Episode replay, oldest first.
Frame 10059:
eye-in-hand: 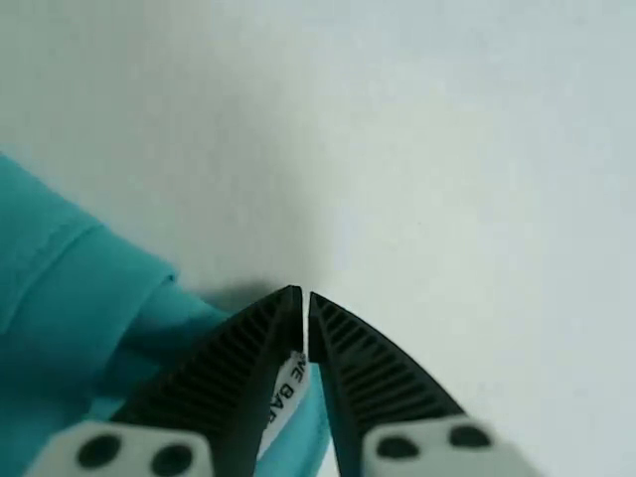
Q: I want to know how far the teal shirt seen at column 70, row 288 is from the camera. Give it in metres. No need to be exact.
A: I'd say 0.10 m.
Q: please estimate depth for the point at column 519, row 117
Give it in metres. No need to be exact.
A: 0.15 m.
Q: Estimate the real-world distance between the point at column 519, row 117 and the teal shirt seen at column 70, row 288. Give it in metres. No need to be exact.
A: 0.14 m or so.
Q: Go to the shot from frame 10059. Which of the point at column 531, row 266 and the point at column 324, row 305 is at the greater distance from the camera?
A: The point at column 531, row 266 is the more distant one.
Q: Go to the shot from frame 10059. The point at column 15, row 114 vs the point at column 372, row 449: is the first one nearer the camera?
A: No
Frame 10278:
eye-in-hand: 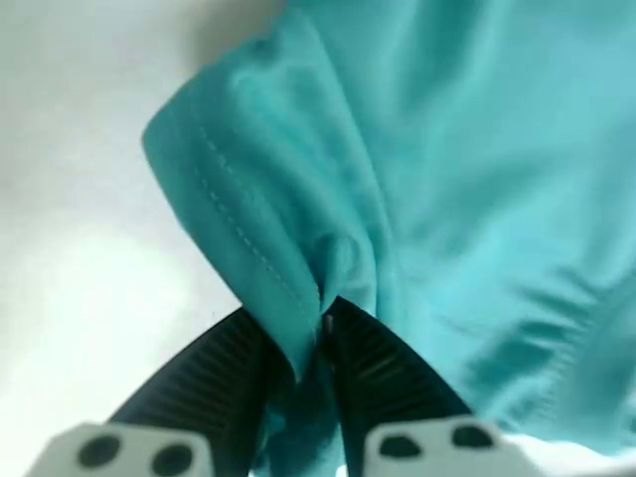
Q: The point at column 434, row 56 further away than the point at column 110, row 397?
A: No
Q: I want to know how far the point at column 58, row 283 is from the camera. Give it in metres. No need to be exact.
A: It's roughly 0.14 m from the lens.
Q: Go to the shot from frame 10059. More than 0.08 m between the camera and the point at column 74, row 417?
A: Yes
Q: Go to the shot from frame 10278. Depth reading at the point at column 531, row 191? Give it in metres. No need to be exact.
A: It's 0.14 m away.
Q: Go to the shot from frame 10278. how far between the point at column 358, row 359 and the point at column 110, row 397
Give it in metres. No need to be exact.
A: Close to 0.10 m.
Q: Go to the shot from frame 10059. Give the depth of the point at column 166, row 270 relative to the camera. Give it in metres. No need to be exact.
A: It's roughly 0.12 m from the lens.
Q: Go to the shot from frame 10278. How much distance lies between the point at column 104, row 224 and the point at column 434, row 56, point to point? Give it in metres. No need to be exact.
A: I'd say 0.10 m.
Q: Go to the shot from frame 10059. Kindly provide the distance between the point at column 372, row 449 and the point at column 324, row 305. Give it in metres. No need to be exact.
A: It's about 0.05 m.
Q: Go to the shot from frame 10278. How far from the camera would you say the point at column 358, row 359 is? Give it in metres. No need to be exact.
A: Roughly 0.10 m from the viewpoint.
